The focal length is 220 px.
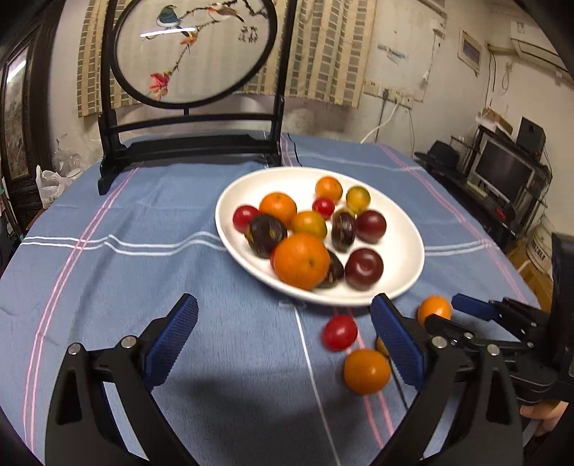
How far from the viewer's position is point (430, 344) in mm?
61

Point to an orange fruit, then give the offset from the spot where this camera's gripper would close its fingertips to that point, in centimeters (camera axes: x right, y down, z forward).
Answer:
(367, 371), offset (5.8, 6.0, -0.6)

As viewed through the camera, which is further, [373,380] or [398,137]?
[398,137]

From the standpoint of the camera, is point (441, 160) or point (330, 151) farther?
point (441, 160)

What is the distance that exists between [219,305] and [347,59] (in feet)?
3.49

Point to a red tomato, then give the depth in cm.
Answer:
[340, 332], 15.5 cm

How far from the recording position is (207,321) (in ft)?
0.55

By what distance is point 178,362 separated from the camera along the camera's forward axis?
13.5 cm

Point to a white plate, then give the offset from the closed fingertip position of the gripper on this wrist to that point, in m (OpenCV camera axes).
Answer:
[402, 272], offset (0.130, 0.006, 0.085)

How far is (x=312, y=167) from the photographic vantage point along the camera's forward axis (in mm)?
452

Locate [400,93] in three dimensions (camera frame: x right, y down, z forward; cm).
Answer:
(65.7, -80.6, 92.1)

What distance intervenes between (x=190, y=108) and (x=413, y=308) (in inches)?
17.84

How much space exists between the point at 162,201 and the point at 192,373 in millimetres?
249

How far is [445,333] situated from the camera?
12.8 cm

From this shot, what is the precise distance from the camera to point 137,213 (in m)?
0.26

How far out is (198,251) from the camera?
0.22 metres

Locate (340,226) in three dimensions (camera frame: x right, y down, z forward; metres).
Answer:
(0.060, -0.010, 0.229)

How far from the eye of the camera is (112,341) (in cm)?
13.0

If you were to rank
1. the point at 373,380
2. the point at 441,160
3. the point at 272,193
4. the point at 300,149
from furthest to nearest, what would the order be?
the point at 441,160, the point at 300,149, the point at 272,193, the point at 373,380

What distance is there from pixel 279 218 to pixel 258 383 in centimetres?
16.8

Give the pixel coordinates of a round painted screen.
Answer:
[194,50]
